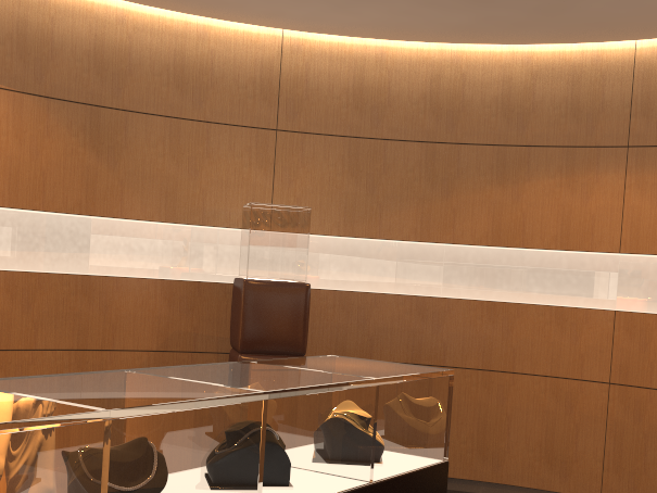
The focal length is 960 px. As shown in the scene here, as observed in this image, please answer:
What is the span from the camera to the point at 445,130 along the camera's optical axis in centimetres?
720

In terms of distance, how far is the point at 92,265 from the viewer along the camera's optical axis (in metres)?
6.71

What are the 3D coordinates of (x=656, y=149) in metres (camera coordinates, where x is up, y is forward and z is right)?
(0.67, 6.56, 2.25)

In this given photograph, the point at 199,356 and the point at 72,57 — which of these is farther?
the point at 199,356

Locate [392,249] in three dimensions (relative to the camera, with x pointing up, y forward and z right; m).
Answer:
(-0.02, 7.23, 0.48)

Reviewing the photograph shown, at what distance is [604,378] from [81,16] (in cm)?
434

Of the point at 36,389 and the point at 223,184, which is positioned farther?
the point at 223,184

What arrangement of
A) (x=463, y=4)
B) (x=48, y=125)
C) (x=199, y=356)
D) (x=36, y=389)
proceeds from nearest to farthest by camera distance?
1. (x=36, y=389)
2. (x=463, y=4)
3. (x=48, y=125)
4. (x=199, y=356)

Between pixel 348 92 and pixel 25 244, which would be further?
pixel 348 92

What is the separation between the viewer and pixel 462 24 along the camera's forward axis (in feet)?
21.6

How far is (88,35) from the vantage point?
6679 mm

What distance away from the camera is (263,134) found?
7184 millimetres

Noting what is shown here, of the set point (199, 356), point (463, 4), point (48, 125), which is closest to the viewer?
point (463, 4)

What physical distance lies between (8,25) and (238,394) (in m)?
4.41

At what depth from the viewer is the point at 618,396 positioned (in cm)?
659

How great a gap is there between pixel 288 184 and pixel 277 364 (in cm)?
368

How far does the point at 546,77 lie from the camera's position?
6996 millimetres

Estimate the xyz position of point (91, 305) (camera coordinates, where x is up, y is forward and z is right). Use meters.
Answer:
(-0.41, 6.70, -1.62)

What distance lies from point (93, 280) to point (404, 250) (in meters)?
2.25

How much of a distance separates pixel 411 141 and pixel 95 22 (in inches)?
93.0

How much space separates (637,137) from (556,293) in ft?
4.04

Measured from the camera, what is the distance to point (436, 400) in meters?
3.75

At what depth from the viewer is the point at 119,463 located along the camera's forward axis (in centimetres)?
234
